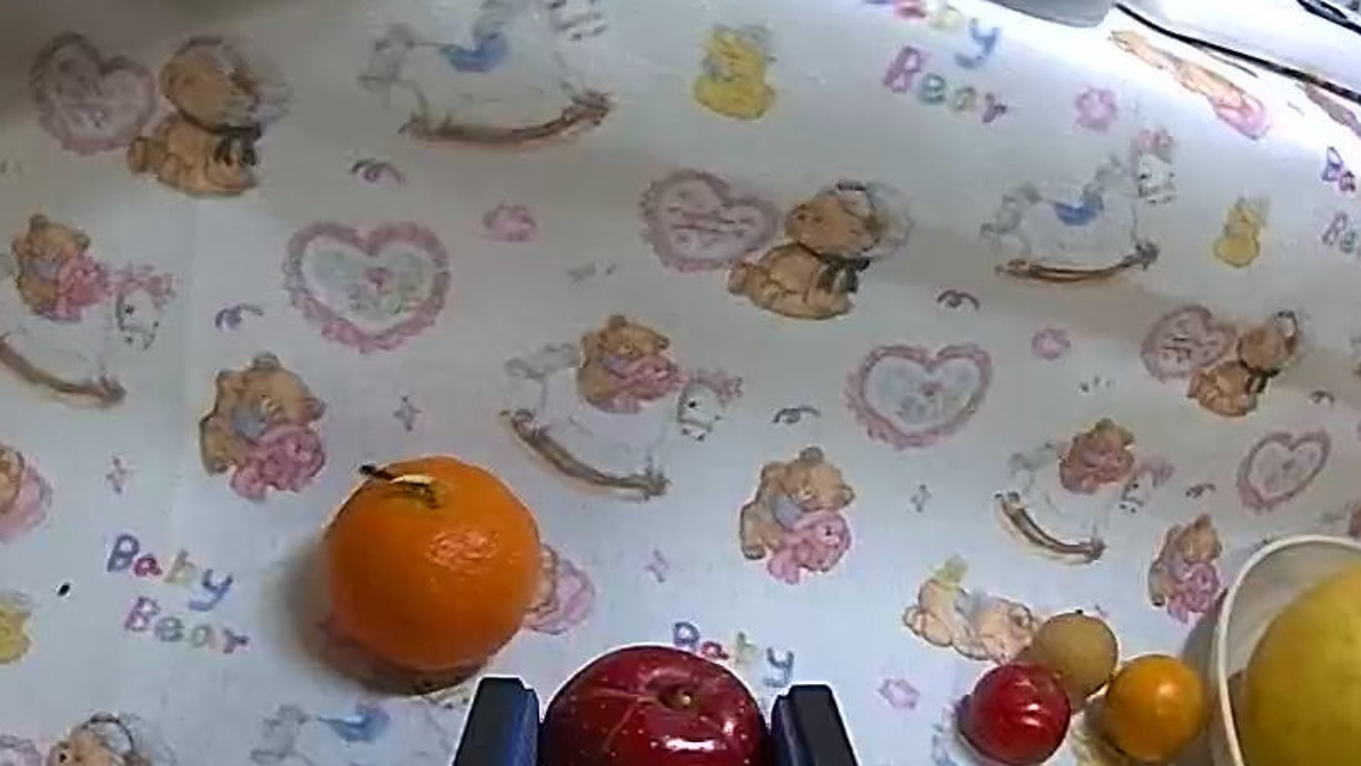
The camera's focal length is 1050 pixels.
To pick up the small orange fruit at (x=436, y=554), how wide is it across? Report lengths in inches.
approximately 1.7 inches
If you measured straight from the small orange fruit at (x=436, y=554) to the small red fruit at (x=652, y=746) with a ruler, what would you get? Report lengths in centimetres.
approximately 9.8 centimetres
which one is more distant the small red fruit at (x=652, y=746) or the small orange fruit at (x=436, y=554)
the small orange fruit
